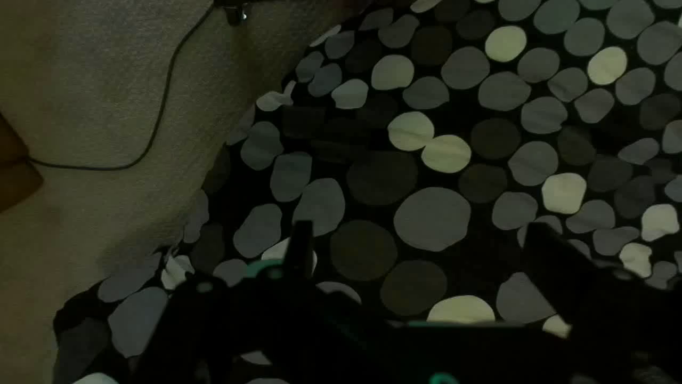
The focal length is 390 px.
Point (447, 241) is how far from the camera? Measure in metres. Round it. 0.47 m
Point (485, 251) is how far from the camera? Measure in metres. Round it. 0.47 m
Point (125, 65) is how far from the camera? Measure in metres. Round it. 1.08 m
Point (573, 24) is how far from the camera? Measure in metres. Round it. 0.42 m
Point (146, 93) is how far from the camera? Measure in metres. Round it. 1.10 m
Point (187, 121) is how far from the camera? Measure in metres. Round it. 1.12 m
